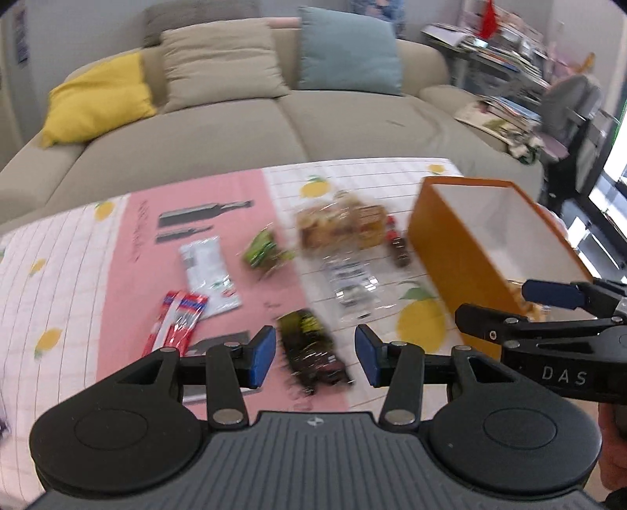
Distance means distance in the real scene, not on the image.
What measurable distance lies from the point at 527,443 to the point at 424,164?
693mm

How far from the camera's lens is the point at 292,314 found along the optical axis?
28.8cm

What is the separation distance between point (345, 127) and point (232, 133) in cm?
29.9

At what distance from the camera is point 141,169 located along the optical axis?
555mm

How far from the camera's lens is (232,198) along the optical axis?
1.619 ft

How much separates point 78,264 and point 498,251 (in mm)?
723

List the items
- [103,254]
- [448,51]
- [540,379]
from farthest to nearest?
[448,51]
[103,254]
[540,379]

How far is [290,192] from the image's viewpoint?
0.52 metres

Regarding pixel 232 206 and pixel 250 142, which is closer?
pixel 232 206

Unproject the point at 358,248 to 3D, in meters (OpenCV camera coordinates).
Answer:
(0.060, -0.019, 0.400)

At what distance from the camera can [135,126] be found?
0.71 m

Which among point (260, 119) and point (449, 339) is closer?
point (449, 339)

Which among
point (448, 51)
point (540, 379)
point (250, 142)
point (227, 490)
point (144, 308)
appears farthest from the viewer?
point (448, 51)

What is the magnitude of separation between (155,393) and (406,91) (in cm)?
145.8

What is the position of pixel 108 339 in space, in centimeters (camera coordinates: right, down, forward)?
(-26.0, 9.7, 29.1)

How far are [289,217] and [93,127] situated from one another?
77.4 cm

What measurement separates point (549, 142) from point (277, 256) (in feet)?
4.58

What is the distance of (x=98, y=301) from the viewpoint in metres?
0.33

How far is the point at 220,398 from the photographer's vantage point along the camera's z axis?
6.6 centimetres

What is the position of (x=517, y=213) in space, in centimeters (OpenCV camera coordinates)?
(35.5, -8.5, 41.7)

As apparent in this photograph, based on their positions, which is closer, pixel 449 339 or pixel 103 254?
pixel 449 339

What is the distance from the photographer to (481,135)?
89.1cm

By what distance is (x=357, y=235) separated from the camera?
387 mm
